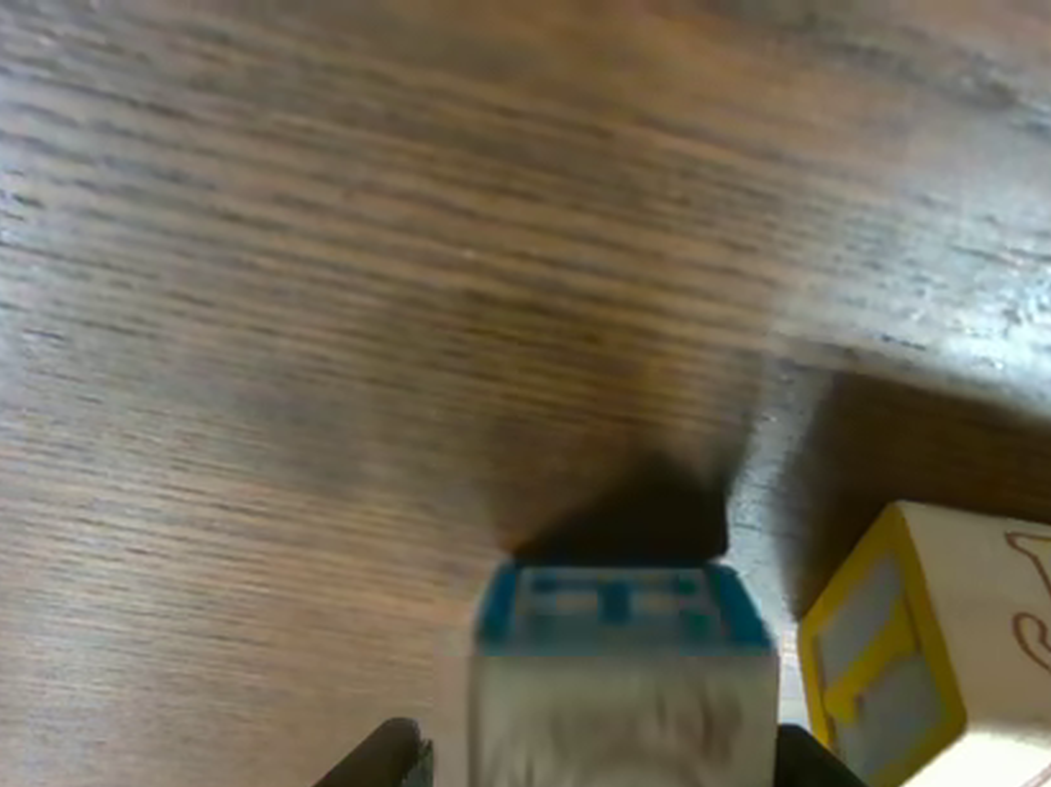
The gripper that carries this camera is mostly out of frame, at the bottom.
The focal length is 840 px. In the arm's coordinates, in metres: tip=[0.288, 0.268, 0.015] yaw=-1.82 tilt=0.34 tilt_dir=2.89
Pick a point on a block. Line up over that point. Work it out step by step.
Block: at (621, 672)
Where the gripper would land: (590, 598)
Gap right in the picture: about 0.003 m
Gap up in the picture: about 0.022 m, after correcting for the viewing angle (in raw pixels, the point is below the landing spot)
Picture right, in the arm's axes = (cos(yaw), sin(yaw)) = (cos(-1.82), sin(-1.82)) = (-0.247, -0.969)
Picture up, in the arm's axes = (-sin(yaw), cos(yaw)) = (0.969, -0.247)
Move = gap right * picture right + gap up * picture up = 0.003 * (-0.247, -0.969) + 0.022 * (0.969, -0.247) = (0.021, -0.008) m
New position = tip + move = (0.288, 0.268) + (0.021, -0.008) = (0.309, 0.260) m
Length of the move = sqrt(0.021^2 + (-0.008)^2) = 0.022 m
Lined up before moving (within 0.02 m)? 0.022 >= 0.02, so no
